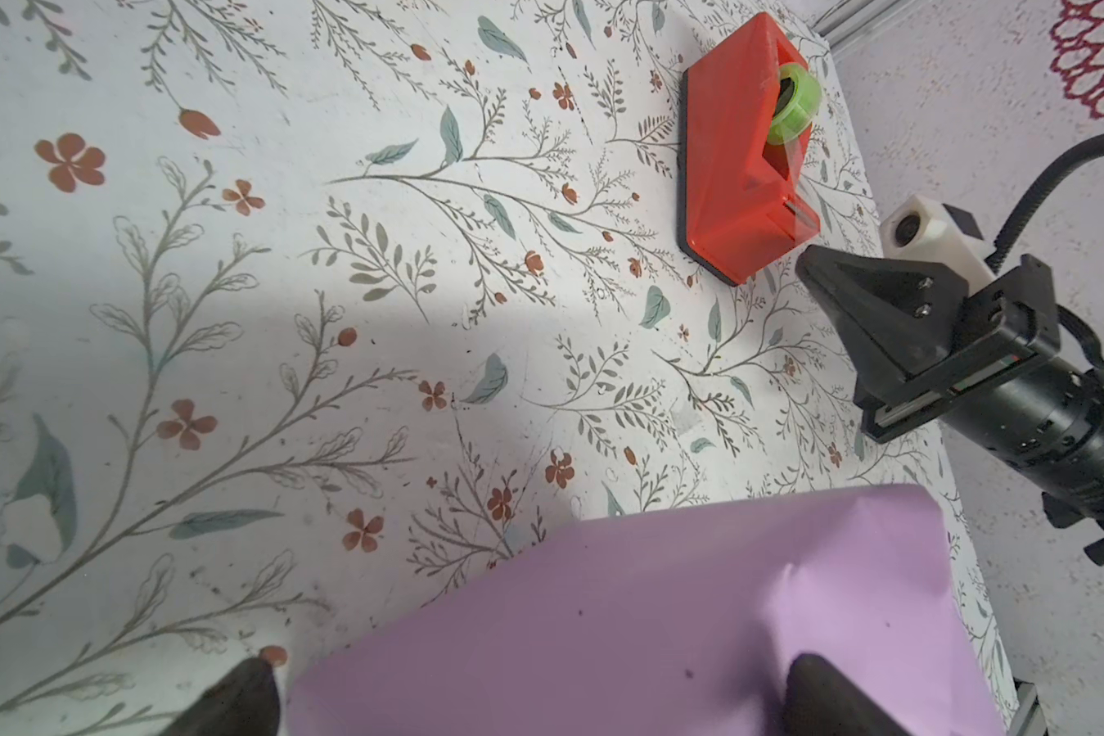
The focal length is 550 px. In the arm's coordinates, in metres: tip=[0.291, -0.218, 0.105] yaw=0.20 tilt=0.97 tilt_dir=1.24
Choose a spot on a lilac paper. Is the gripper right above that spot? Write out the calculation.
Lilac paper: pixel (628, 710)
Where the gripper would land: (331, 637)
Gap right in the image ~ 0.009 m
Gap up in the image ~ -0.002 m
Image right, in the arm's axes = (cos(yaw), sin(yaw)) = (cos(0.20), sin(0.20)) = (0.980, 0.199)
Image up, in the arm's axes = (-sin(yaw), cos(yaw)) = (-0.199, 0.980)
Move = gap right * image right + gap up * image up = 0.009 * (0.980, 0.199) + (-0.002) * (-0.199, 0.980) = (0.009, 0.000) m
New position = tip + move = (0.291, -0.218) + (0.009, 0.000) = (0.300, -0.218) m
Distance to move = sqrt(0.009**2 + 0.000**2) = 0.009 m
Lined up (within 0.02 m)? 0.009 < 0.02, so yes
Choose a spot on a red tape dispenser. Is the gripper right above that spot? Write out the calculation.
Red tape dispenser: pixel (748, 92)
Where the gripper would land: (331, 637)
Gap right in the image ~ 0.214 m
Gap up in the image ~ 0.287 m
Image right, in the arm's axes = (cos(yaw), sin(yaw)) = (cos(0.20), sin(0.20)) = (0.980, 0.199)
Image up, in the arm's axes = (-sin(yaw), cos(yaw)) = (-0.199, 0.980)
Move = gap right * image right + gap up * image up = 0.214 * (0.980, 0.199) + 0.287 * (-0.199, 0.980) = (0.153, 0.324) m
New position = tip + move = (0.291, -0.218) + (0.153, 0.324) = (0.444, 0.106) m
Distance to move = sqrt(0.153**2 + 0.324**2) = 0.358 m
Lined up (within 0.02 m)? 0.358 >= 0.02, so no
